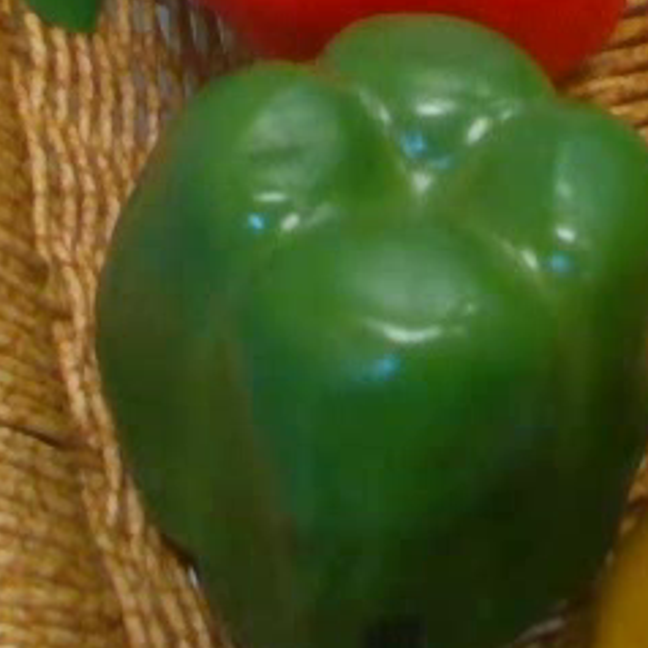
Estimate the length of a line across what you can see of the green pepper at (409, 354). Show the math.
Actual size ≈ 8.2 cm
Endpoints: (300, 65), (516, 635)
Size in the image = √((516 − 300)² + (635 − 65)²) = 610 px
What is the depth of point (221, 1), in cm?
24.3
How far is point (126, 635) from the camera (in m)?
0.225
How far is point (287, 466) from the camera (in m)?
0.193
